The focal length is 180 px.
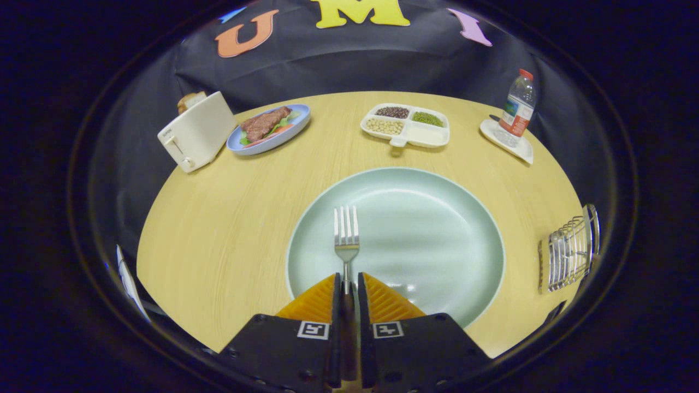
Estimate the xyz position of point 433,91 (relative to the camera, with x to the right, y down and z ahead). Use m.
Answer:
(0.329, -0.521, 0.537)

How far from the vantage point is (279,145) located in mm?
307

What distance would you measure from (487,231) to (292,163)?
28.6 cm

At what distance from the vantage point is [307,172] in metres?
0.245

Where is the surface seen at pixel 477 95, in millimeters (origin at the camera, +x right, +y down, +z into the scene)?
(552, -543, 491)

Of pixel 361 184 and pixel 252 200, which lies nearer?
pixel 361 184

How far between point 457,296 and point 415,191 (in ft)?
0.457

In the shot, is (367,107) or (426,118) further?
(367,107)

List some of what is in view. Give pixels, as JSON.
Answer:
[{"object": "water bottle", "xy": [519, 104]}, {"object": "toaster", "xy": [198, 131]}]

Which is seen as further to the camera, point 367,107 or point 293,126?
point 367,107

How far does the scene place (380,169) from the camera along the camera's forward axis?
19.2cm

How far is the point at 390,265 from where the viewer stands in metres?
0.148

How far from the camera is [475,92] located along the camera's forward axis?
480 mm

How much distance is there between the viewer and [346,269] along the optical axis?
14.6 centimetres

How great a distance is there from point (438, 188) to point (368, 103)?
1.239 feet

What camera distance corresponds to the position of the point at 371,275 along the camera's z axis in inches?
5.65

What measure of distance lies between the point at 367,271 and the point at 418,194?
11.2 centimetres

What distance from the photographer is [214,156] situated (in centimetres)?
30.4
